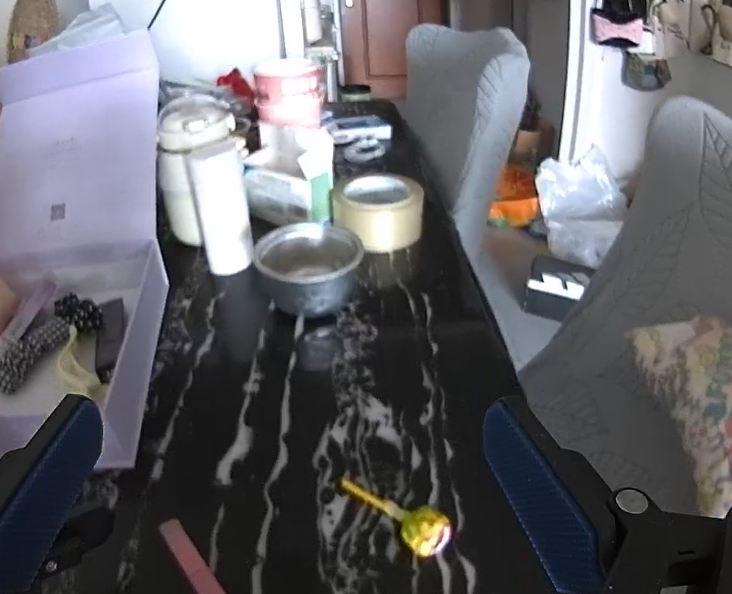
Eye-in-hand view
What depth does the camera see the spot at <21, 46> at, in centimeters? It's about 53.1 centimeters away.
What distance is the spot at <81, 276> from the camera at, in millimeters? Roughly 428 millimeters.
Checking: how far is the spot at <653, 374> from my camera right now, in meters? Around 0.304 meters.
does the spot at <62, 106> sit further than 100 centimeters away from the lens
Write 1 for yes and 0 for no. 0
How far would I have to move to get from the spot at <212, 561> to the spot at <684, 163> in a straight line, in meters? They're about 0.508 meters apart.
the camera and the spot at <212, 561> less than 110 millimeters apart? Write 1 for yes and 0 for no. 0
